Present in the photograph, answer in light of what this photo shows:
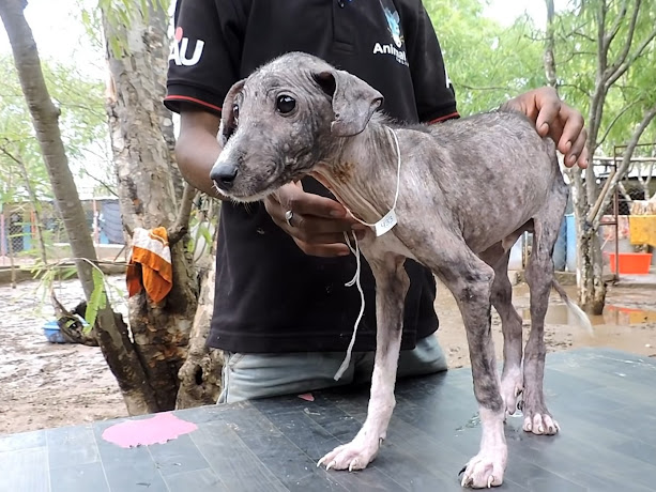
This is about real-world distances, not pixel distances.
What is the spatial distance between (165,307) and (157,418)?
70.7 inches

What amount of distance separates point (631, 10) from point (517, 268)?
5.62 metres

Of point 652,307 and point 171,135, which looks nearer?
point 171,135

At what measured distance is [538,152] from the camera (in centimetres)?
166

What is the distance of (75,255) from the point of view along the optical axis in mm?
3279

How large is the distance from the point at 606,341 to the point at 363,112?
7.01 metres

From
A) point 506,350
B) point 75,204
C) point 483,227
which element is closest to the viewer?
point 483,227

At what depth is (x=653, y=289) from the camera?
439 inches

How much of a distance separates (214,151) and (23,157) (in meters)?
3.30

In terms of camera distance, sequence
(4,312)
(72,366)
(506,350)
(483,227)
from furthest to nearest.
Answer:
(4,312) > (72,366) > (506,350) > (483,227)

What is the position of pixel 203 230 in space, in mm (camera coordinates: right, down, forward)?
(-715, -89, 3562)

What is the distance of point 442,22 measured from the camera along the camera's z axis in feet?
29.8

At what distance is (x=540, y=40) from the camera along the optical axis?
24.9 ft

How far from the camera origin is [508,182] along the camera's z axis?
60.0 inches

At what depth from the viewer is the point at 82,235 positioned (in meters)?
3.27

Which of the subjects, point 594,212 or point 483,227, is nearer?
point 483,227

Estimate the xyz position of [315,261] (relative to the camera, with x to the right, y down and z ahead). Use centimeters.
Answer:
(-4, 5, 190)

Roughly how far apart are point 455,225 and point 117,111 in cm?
279

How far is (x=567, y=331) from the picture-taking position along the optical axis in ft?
26.3

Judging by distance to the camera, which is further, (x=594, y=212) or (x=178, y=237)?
(x=594, y=212)

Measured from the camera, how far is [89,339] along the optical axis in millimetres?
3576

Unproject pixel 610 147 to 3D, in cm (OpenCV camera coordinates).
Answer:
(693, -243, 1524)

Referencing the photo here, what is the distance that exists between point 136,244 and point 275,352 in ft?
5.86
